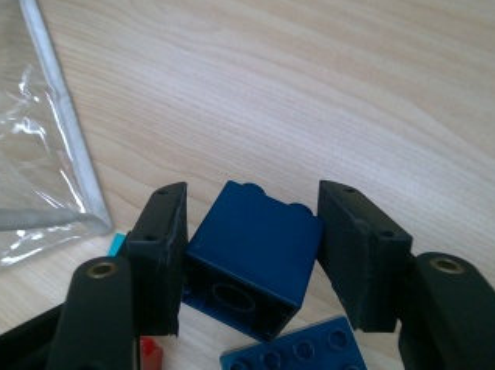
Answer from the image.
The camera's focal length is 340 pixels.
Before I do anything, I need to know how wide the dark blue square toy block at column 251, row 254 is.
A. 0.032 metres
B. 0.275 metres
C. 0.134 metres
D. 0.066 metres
A.
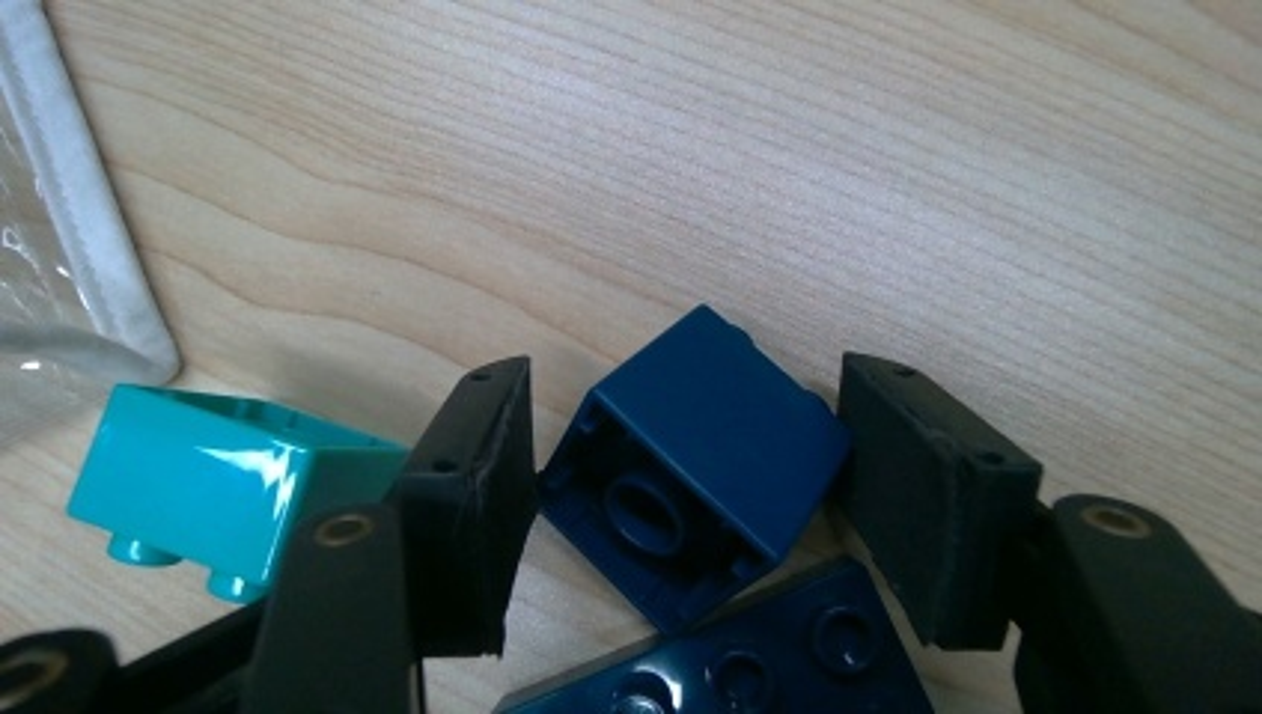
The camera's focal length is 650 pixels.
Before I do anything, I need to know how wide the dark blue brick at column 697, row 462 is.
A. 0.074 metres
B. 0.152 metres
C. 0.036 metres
C.
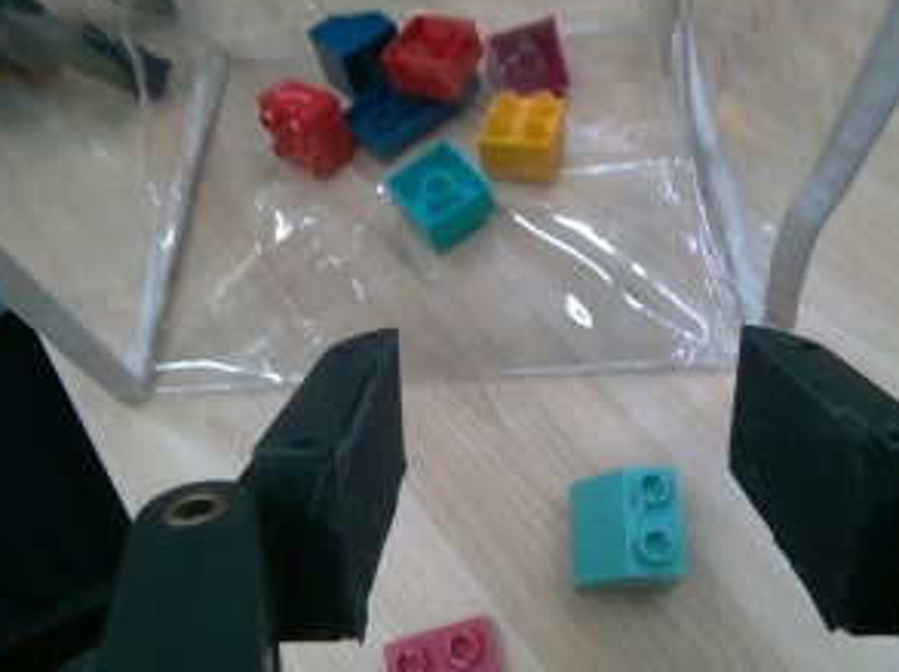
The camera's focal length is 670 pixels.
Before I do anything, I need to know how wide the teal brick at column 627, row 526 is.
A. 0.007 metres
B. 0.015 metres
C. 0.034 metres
C.
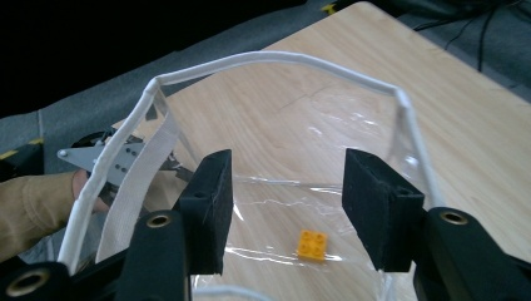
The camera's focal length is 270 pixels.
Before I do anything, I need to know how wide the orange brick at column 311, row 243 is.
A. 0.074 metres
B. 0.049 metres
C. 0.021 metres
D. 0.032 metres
D.
